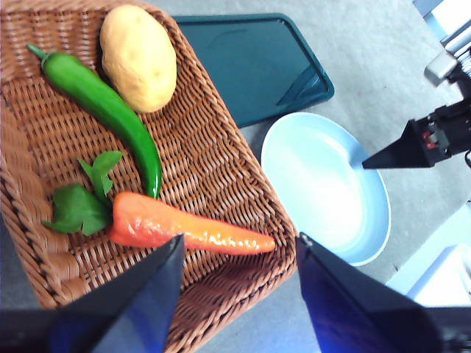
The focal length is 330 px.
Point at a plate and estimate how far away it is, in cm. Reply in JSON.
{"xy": [335, 200], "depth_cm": 43.2}
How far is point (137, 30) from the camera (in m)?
0.288
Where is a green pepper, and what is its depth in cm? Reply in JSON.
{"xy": [64, 70], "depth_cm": 28.2}
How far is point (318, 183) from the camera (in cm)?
43.0
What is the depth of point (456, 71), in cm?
35.1
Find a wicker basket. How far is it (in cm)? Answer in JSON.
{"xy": [215, 179], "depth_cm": 32.6}
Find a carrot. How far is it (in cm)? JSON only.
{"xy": [146, 222], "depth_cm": 25.4}
